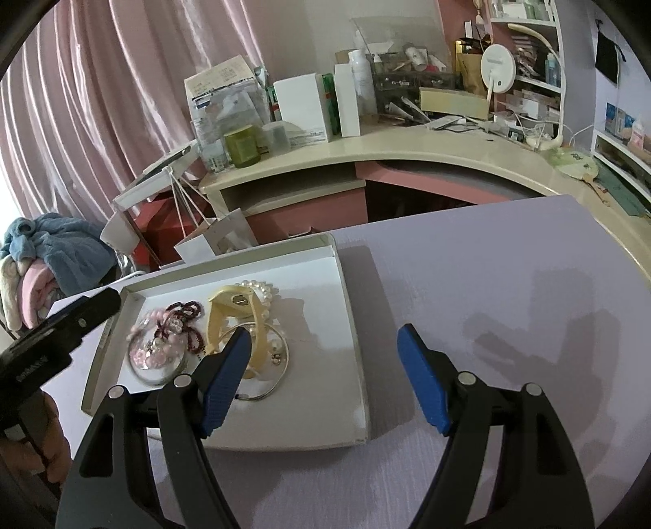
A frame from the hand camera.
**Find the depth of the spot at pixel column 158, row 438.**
Around 143 mm.

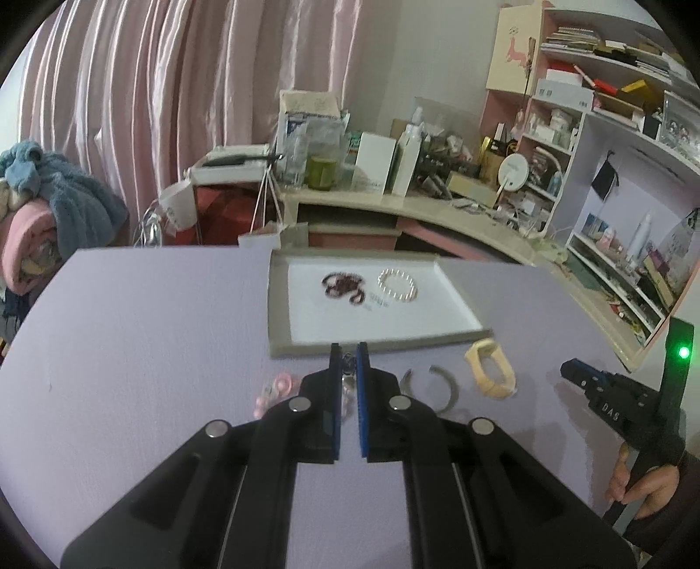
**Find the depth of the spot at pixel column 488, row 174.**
Around 1027 mm.

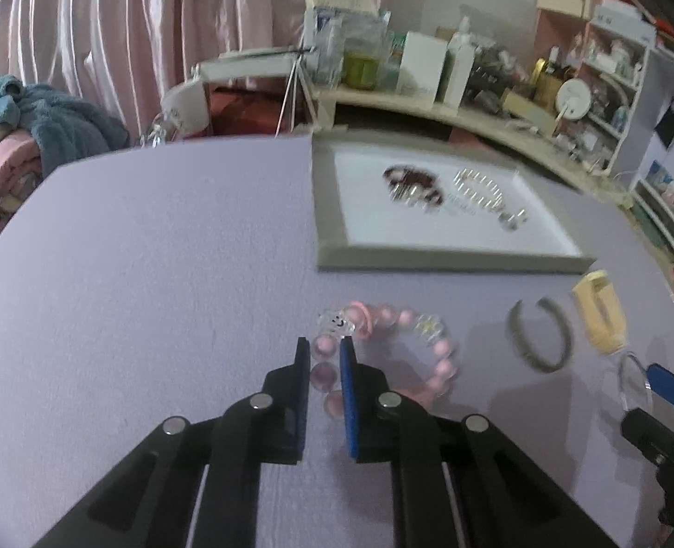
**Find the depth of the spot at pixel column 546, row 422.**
Around 132 mm.

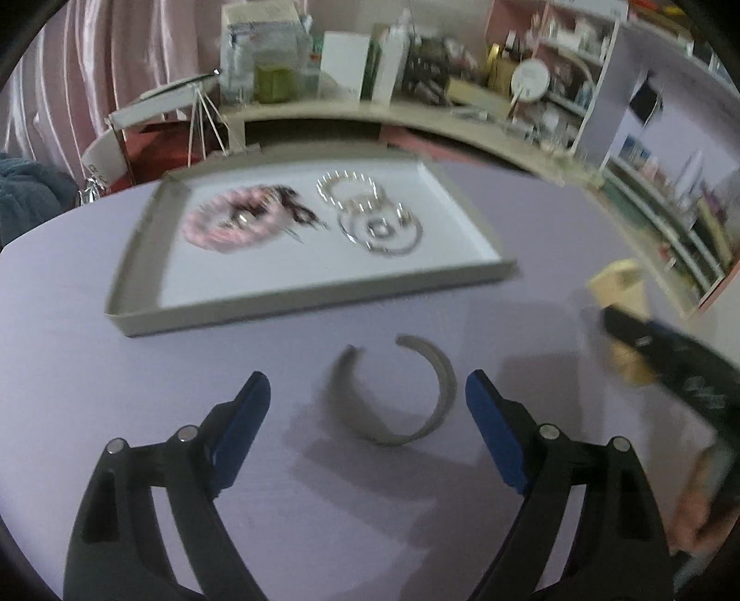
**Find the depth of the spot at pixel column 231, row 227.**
Around 219 mm.

